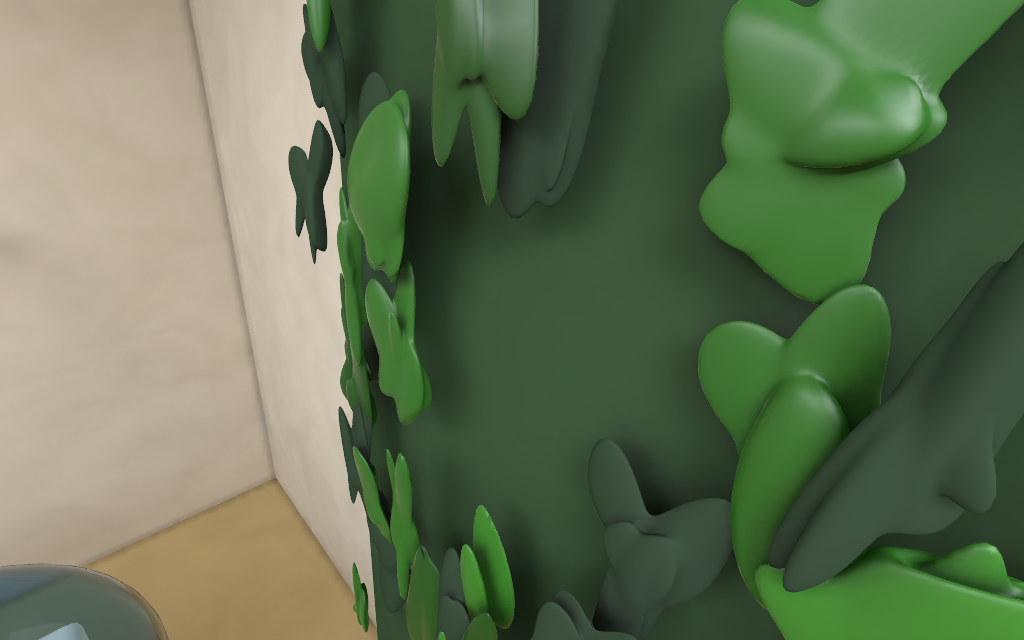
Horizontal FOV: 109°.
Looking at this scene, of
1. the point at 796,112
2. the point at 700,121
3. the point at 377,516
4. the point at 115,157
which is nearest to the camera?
the point at 796,112

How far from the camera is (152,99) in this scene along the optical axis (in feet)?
4.99

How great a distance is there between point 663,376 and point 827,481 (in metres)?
0.13

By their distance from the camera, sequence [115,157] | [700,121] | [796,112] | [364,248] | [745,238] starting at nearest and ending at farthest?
[796,112] < [745,238] < [700,121] < [364,248] < [115,157]

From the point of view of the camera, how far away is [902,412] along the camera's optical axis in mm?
168

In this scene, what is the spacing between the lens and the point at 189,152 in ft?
5.40

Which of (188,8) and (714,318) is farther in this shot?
(188,8)

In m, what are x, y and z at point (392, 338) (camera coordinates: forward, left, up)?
(0.454, 0.147, -0.023)

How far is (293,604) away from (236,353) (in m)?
1.26

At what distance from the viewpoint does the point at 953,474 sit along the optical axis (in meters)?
0.16

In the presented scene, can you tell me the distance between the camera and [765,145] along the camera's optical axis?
0.20 meters

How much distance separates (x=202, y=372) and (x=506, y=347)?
86.24 inches

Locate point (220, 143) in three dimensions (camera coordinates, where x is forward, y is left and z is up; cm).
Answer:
(164.4, 129.9, 78.7)

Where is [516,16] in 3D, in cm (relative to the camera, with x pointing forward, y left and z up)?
(23.1, -0.3, 19.0)

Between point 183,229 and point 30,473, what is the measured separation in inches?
46.96

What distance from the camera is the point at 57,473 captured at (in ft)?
5.30

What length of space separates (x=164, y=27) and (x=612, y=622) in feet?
7.83

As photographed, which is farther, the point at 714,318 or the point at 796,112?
the point at 714,318

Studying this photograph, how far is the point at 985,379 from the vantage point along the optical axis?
5.69 inches

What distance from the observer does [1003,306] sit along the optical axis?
0.452 ft

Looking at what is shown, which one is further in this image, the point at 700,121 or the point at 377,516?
the point at 377,516

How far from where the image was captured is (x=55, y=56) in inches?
51.89

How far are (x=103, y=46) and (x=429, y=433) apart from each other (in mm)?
2022
